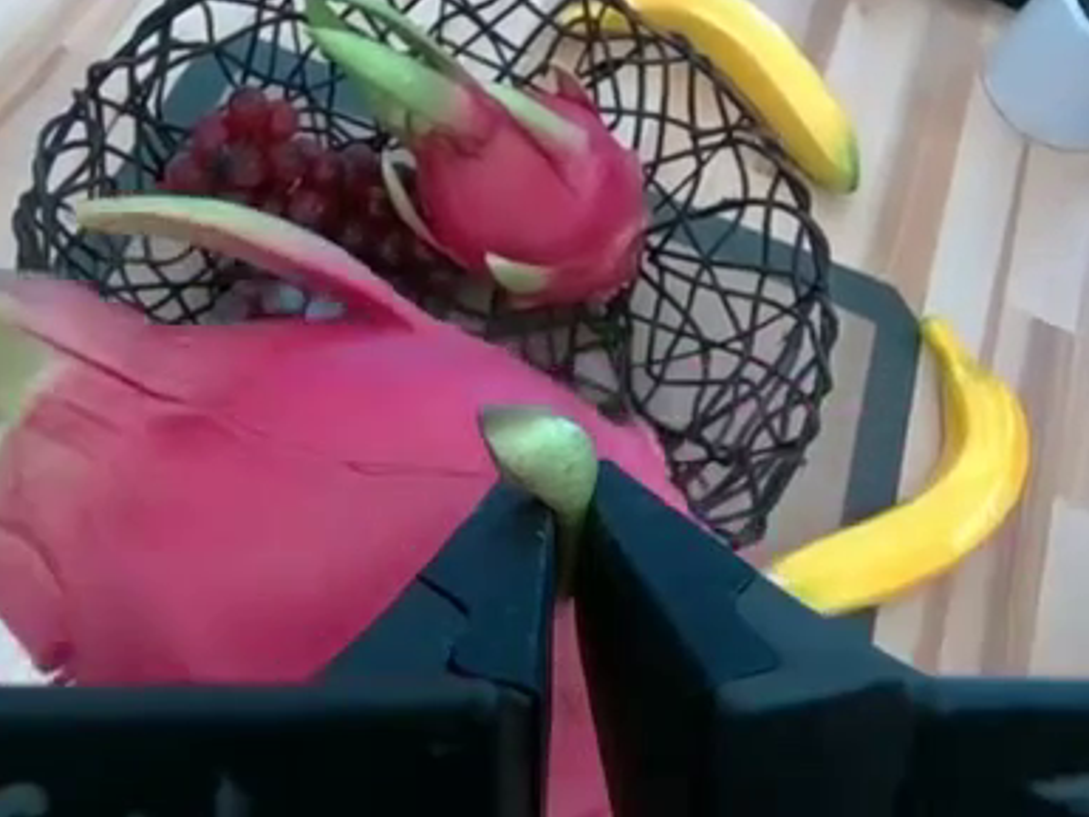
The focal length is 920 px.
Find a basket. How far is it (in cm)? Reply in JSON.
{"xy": [697, 354], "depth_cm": 45.3}
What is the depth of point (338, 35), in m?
0.337
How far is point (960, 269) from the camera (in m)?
0.518
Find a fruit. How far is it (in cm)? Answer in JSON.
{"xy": [683, 1], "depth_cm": 53.3}
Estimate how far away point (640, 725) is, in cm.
7.4
